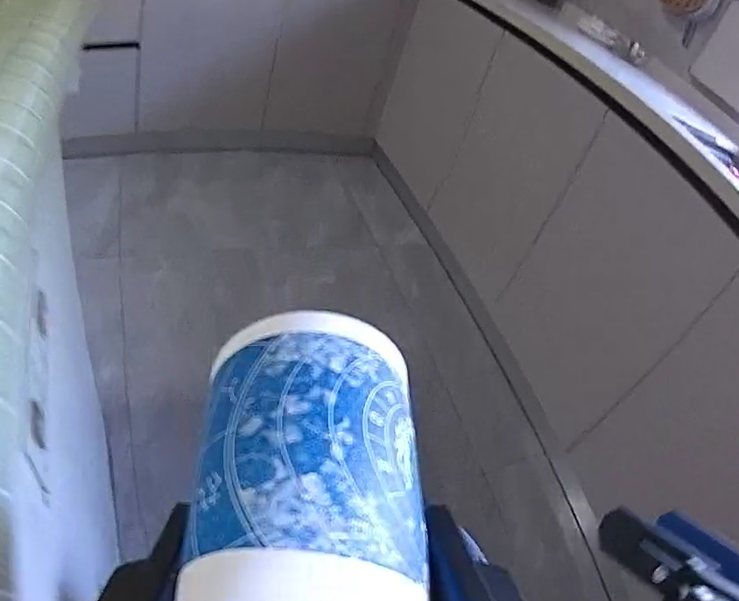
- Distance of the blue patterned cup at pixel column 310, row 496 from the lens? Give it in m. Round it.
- 0.08 m, roughly.
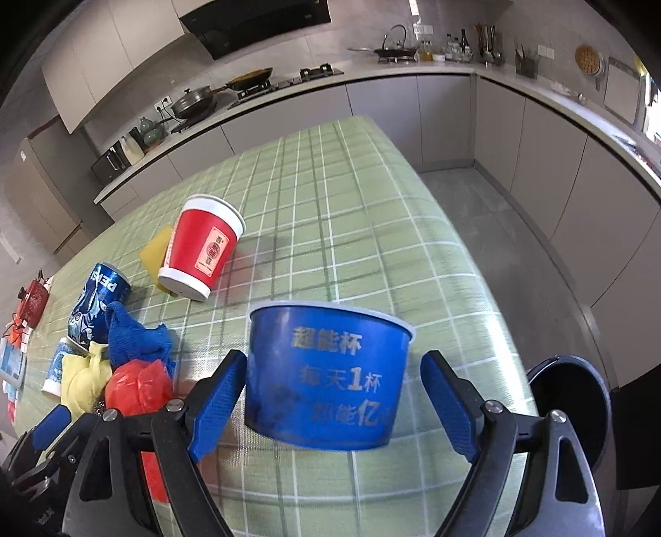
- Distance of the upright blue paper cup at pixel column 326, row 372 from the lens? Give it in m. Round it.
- 0.08 m, roughly.
